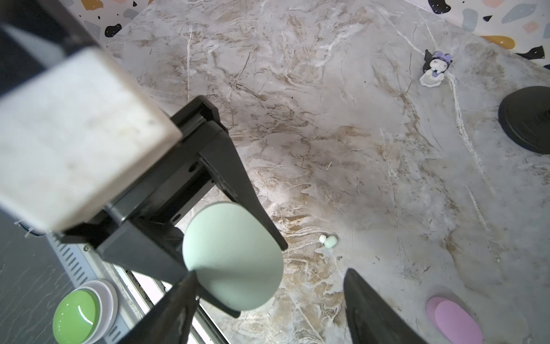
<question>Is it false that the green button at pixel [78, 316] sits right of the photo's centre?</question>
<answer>yes</answer>
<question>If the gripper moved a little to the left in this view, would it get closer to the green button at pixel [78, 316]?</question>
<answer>yes</answer>
